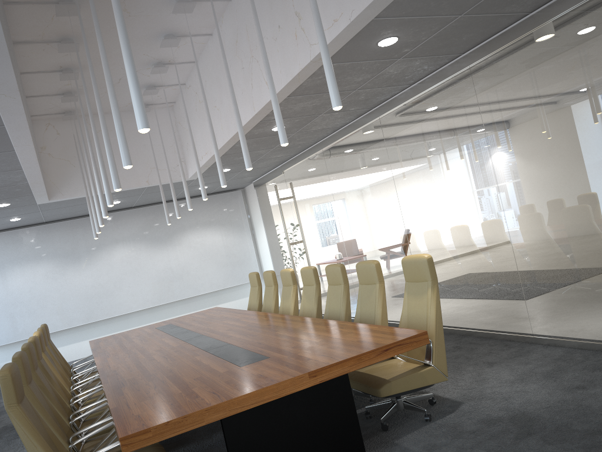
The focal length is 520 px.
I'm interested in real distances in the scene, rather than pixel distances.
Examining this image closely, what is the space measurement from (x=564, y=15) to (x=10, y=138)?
5.68 metres

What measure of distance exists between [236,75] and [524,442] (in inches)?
215

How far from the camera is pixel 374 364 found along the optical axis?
199 inches

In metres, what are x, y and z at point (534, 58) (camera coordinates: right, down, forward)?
(2.41, -1.72, 5.37)

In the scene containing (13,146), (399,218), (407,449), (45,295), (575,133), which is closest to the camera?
(407,449)

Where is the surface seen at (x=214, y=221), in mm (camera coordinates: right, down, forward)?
(-2287, -116, 13749)

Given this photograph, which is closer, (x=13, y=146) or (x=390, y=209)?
(x=13, y=146)

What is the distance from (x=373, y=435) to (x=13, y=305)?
10.1 meters

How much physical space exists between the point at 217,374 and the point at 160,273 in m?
9.30

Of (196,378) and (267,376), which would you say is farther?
(196,378)

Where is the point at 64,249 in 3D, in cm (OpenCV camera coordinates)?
(-554, 55, 1224)

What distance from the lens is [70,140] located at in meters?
9.76

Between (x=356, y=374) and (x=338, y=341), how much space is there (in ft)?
2.26

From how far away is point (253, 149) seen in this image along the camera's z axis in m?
9.08

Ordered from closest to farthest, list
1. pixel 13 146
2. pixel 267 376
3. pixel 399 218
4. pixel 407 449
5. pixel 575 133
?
1. pixel 267 376
2. pixel 407 449
3. pixel 575 133
4. pixel 13 146
5. pixel 399 218

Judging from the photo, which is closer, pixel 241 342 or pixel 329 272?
pixel 241 342

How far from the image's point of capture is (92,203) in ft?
28.0

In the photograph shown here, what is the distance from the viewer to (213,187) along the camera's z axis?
1277 centimetres

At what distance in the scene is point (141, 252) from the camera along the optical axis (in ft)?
42.4

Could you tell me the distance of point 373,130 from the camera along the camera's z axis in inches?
323

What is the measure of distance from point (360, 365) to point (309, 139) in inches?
243

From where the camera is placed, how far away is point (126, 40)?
121 inches

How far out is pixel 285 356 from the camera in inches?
168
